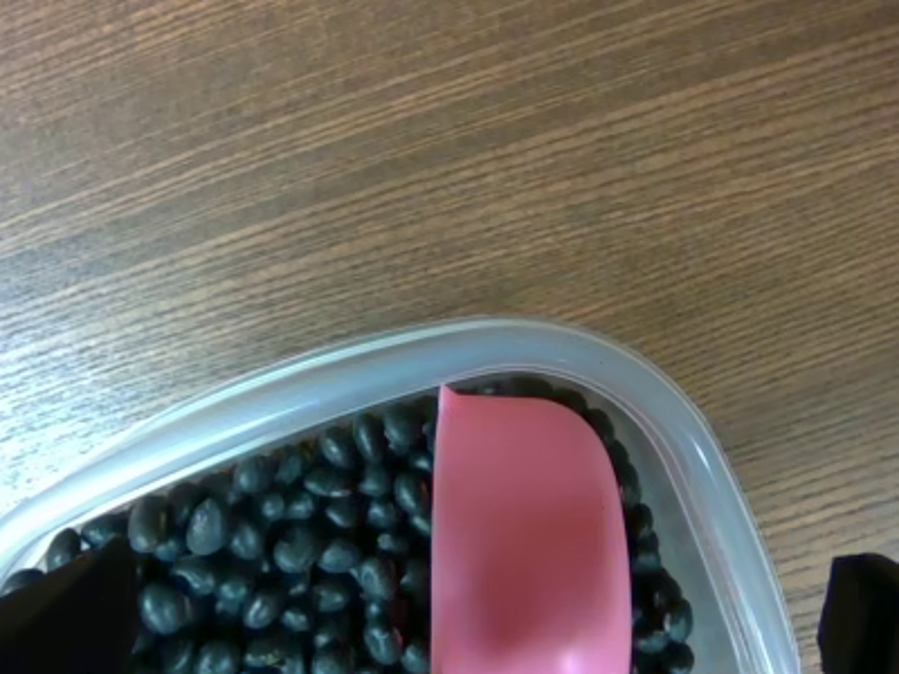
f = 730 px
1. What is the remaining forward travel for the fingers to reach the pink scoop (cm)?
About 3.0 cm.
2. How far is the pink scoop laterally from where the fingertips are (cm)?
Right by 0.7 cm.
